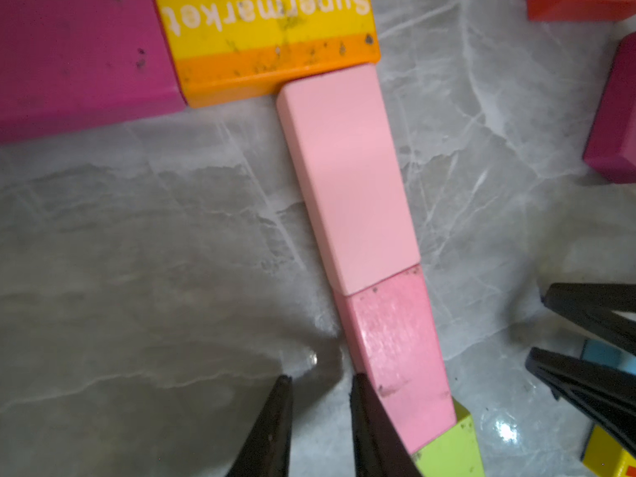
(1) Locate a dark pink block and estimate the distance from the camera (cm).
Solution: (396, 350), 9 cm
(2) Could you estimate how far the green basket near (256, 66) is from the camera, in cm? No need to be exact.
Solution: Not in view
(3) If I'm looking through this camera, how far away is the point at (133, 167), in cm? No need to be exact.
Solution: 8 cm
